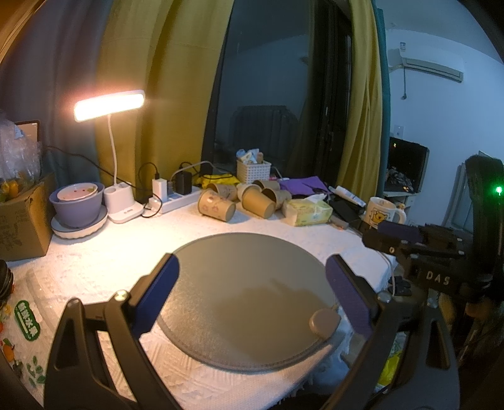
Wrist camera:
To put the brown paper cup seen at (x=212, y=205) on the opposite side of the desk lamp in the camera's view, should it be moved left or right?
a: left
b: right
a
Would taping a card over the left half of the image leave the desk lamp mostly uncovered?
a: yes
b: no
b
